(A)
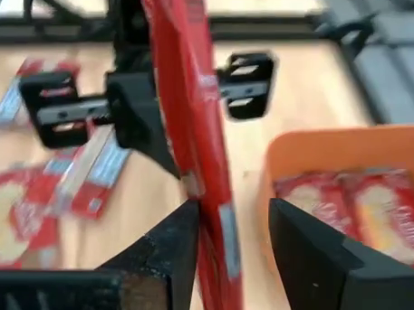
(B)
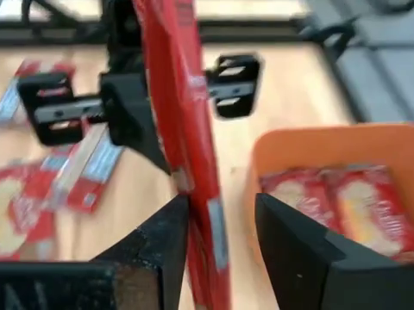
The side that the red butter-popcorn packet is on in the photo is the left.
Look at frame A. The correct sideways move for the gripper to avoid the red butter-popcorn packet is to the right.
